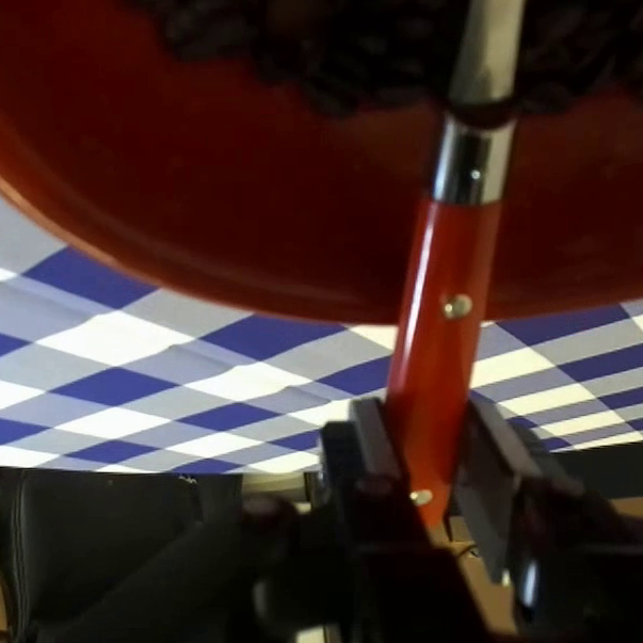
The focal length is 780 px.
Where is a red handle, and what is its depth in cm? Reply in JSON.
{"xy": [459, 229], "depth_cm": 12.5}
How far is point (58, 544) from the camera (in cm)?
104.1
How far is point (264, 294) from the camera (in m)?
0.131
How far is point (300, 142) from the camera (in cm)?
13.3
